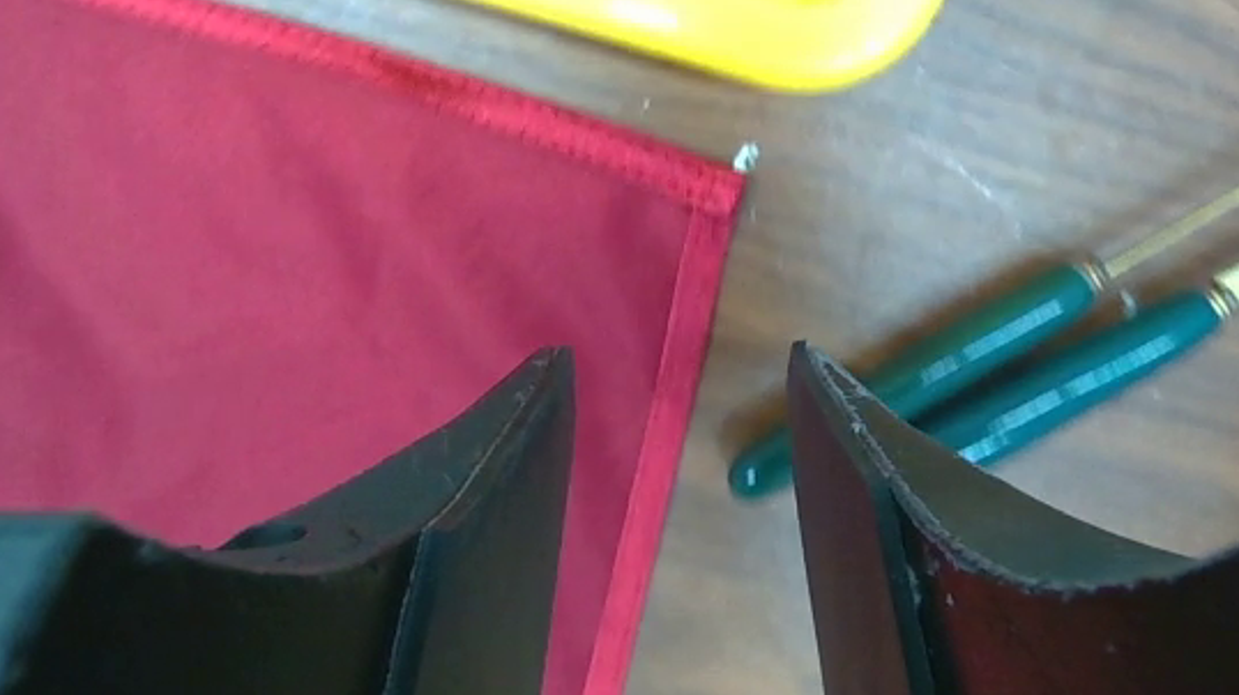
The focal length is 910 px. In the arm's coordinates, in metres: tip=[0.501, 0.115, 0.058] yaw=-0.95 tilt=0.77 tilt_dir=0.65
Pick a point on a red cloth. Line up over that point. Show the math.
Red cloth: at (245, 245)
Where the gripper would land: (685, 321)
Offset right in the image ≈ -0.094 m
Offset up in the image ≈ 0.016 m
Image right, in the arm's axes = (cos(yaw), sin(yaw)) = (cos(-0.95), sin(-0.95)) = (0.582, -0.813)
Image up, in the arm's axes = (-sin(yaw), cos(yaw)) = (0.813, 0.582)
Move = offset right · image right + offset up · image up = -0.094 · (0.582, -0.813) + 0.016 · (0.813, 0.582) = (-0.042, 0.086) m
Target = tip + move = (0.501, 0.115) + (-0.042, 0.086) = (0.459, 0.201) m
Distance to move = √((-0.042)² + 0.086²) = 0.096 m
Lined up before moving (within 0.02 m)? 0.096 ≥ 0.02, so no
